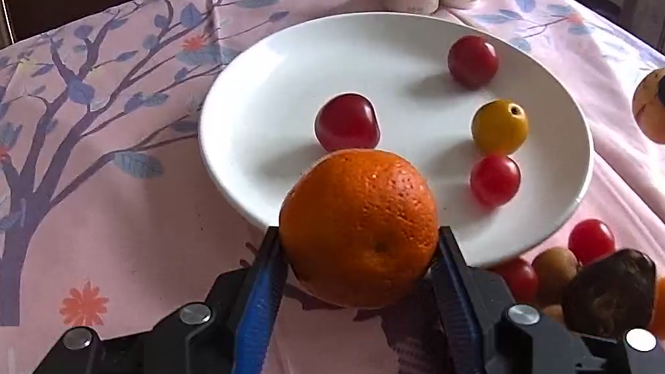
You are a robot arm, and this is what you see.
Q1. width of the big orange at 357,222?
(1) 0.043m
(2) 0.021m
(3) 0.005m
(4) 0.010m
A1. (1)

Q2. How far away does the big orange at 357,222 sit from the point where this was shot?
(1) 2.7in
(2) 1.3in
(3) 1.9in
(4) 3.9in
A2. (4)

